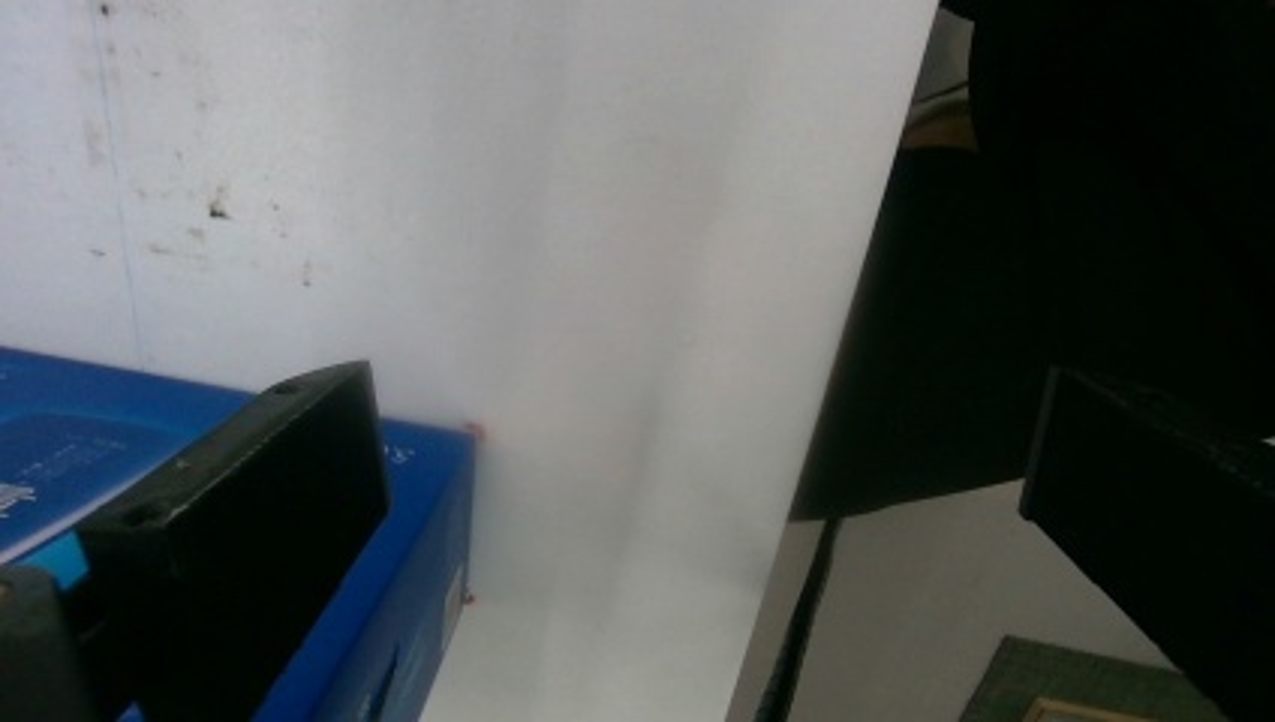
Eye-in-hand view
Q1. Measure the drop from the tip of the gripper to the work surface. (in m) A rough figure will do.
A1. The drop is 0.15 m.

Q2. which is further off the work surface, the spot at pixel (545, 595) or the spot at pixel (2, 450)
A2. The spot at pixel (2, 450) is higher.

